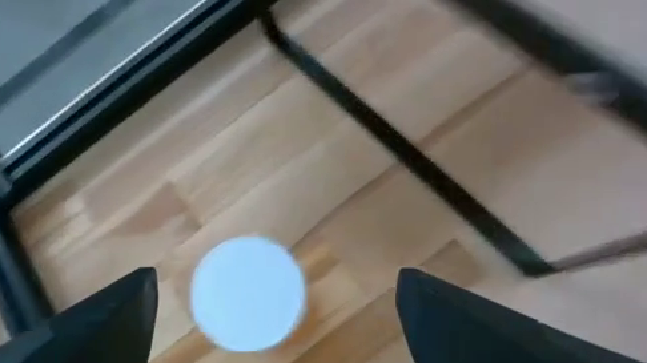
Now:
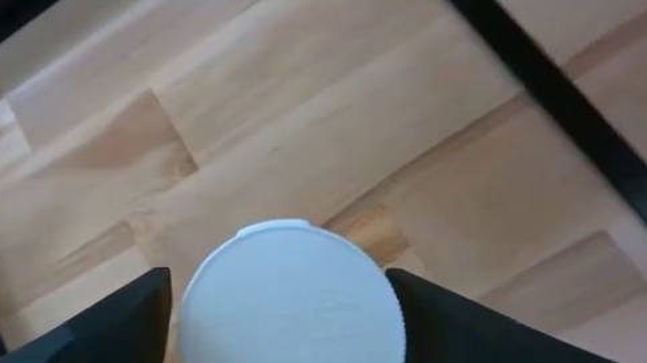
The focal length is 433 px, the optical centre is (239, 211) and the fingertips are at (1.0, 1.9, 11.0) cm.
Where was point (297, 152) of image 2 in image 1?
[263, 210]
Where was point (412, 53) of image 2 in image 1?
[328, 144]
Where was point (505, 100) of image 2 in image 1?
[387, 166]
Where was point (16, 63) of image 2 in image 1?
[83, 172]
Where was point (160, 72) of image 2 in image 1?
[175, 169]
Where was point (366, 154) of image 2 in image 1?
[307, 207]
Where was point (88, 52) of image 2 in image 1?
[129, 161]
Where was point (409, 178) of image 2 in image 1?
[334, 219]
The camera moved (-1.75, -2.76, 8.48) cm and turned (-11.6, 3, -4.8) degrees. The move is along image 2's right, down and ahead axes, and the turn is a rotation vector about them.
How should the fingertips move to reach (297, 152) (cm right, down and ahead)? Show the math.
In image 1: (263, 210)
Lens distortion: small
With the camera's turn undone = (263, 210) rotated by (11.6, -3, 4.8) degrees = (244, 122)
Shift in x = 244 - 297 = -53 px
Pixels from centre = 244 - 239 = 5 px
Depth = (focal length * move right - pixels from centre * move ahead) / shift = (433 * (-1.75) - 5 * 8.48) / (-53) = (-757.75 - 42.4) / (-53) = -800.15 / (-53) = 15.1 cm
Right of the camera = (x - centre x) * depth / focal length = (297 - 239) * 15.1 / 433 = 2.0 cm
Down from the camera = (y - centre y) * depth / focal length = (152 - 211) * 15.1 / 433 = -2.1 cm
From the fingertips = (right, down, depth) - fingertips = (2.0, -2.1, 15.1) - (1.0, 1.9, 11.0) = (1.0, -4.0, 4.1) cm
Between the fingers? no
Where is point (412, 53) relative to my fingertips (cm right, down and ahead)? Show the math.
In image 1: (328, 144)
Lens distortion: small
With the camera's turn undone = (328, 144) rotated by (11.6, -3, 4.8) degrees = (318, 59)
Shift in x = 318 - 412 = -94 px
Pixels from centre = 318 - 239 = 79 px
Depth = (focal length * move right - pixels from centre * move ahead) / shift = (433 * (-1.75) - 79 * 8.48) / (-94) = (-757.75 - 669.92) / (-94) = -1427.67 / (-94) = 15.2 cm
Right of the camera = (x - centre x) * depth / focal length = (412 - 239) * 15.2 / 433 = 6.1 cm
Down from the camera = (y - centre y) * depth / focal length = (53 - 211) * 15.2 / 433 = -5.5 cm
From the fingertips = (right, down, depth) - fingertips = (6.1, -5.5, 15.2) - (1.0, 1.9, 11.0) = (5.1, -7.4, 4.2) cm
Between the fingers? no
